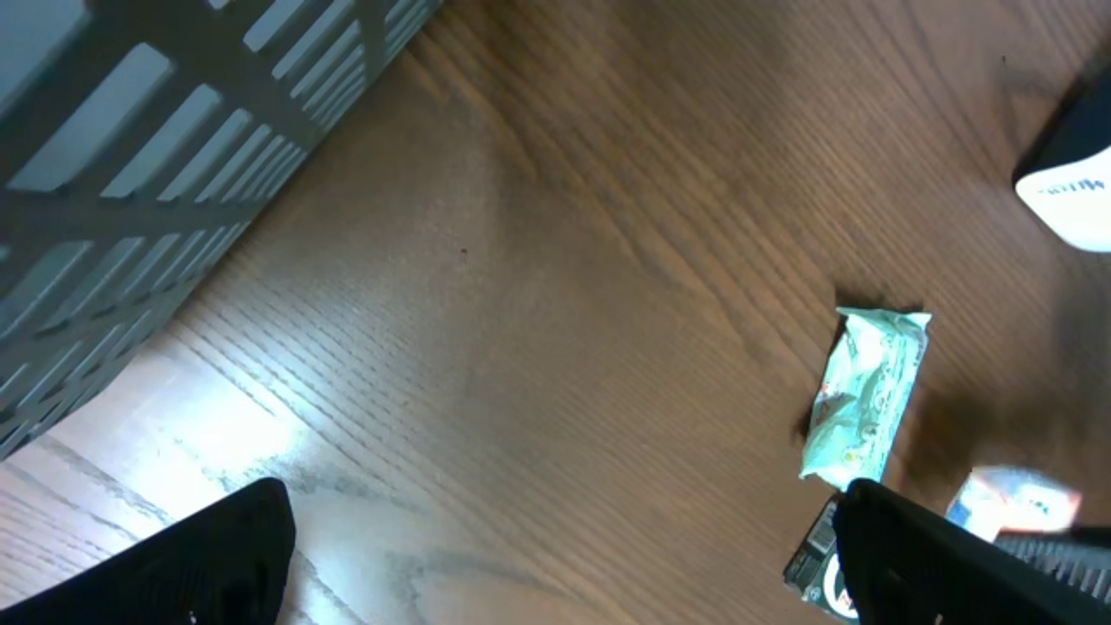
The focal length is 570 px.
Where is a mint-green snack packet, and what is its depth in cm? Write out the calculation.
Location: (874, 363)
Opposite edges: (841, 488), (885, 311)
Span in the image = √((885 − 841)² + (488 − 311)²) = 182 px
Actual span ≈ 11.0 cm
Depth = focal length × actual span / span in the image = 570 × 11.0 / 182 = 34.5 cm
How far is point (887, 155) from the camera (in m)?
0.35
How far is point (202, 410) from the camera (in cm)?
27.5
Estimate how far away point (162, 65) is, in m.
0.10
